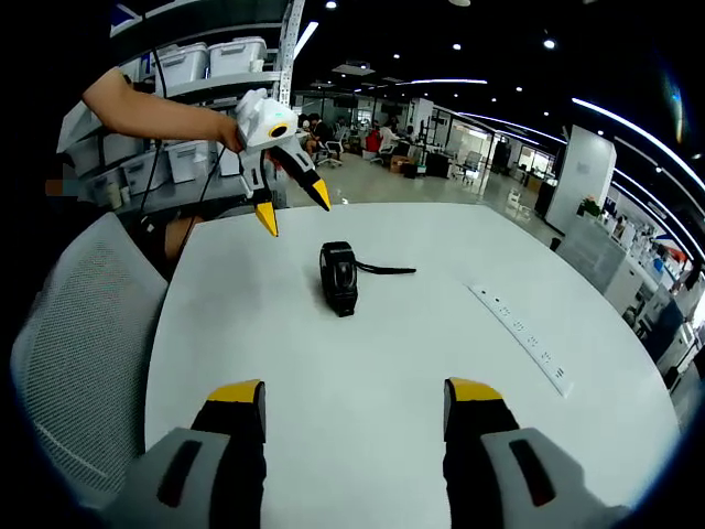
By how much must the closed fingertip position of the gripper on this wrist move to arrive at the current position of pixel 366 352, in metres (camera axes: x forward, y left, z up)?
(0.170, -0.009, -0.043)

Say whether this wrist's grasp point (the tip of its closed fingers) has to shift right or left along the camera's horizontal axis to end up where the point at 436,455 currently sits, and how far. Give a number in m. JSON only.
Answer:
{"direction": "right", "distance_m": 0.083}

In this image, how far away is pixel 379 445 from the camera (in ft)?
0.64

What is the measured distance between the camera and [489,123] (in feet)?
15.05

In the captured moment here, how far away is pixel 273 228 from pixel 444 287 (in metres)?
0.32

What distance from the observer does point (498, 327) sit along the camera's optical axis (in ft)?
1.14

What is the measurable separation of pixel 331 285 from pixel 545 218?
17.960ft

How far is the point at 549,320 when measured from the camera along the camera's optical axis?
14.50 inches

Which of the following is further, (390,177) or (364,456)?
(390,177)

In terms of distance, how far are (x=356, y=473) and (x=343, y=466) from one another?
0.050 feet

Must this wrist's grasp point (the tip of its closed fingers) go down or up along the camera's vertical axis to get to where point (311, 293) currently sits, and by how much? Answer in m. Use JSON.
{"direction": "up", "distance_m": 0.027}

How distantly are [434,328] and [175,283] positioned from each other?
0.47m

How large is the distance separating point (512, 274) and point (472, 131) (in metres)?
6.41

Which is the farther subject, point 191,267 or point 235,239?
point 235,239

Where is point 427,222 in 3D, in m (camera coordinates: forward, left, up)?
(0.676, -0.217, 0.154)

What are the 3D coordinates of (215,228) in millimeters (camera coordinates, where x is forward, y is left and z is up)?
(525, 371, 115)

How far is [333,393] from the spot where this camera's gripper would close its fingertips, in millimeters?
144

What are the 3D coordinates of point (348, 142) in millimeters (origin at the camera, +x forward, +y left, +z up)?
(5112, 199, 3200)

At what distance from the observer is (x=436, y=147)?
466.8 centimetres

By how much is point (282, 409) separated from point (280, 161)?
1.090 feet

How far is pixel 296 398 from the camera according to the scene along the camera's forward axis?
231 millimetres

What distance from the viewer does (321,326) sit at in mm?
322

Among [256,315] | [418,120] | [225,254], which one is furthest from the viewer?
[418,120]

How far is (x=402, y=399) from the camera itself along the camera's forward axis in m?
0.24

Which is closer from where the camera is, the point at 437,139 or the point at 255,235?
the point at 255,235

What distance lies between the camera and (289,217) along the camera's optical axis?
60.1 centimetres

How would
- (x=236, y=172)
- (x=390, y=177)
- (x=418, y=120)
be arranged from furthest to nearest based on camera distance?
(x=418, y=120)
(x=390, y=177)
(x=236, y=172)
